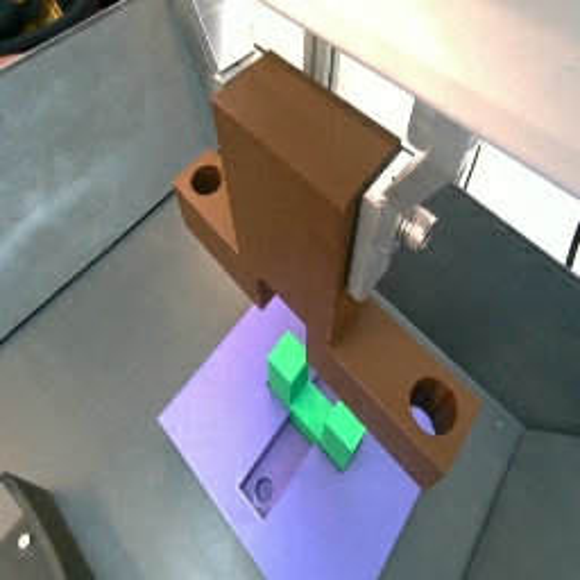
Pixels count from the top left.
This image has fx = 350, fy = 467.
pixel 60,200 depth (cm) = 47.6
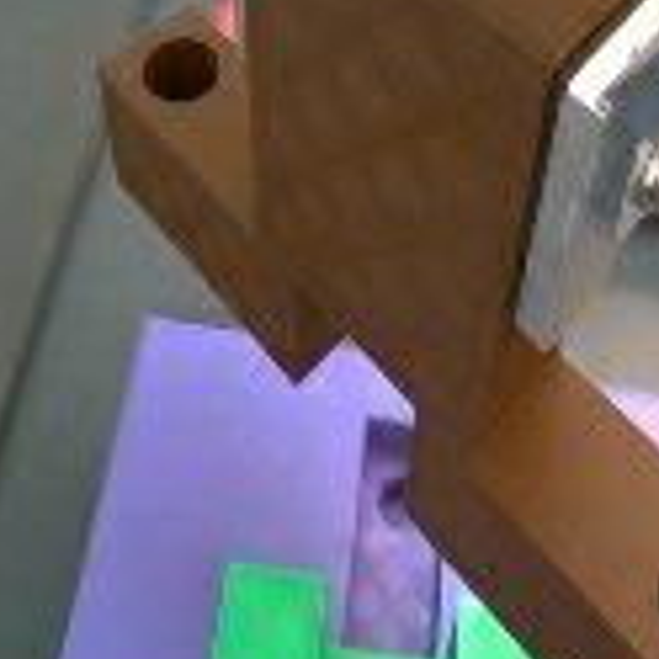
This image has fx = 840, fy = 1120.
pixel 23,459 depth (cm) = 39.2
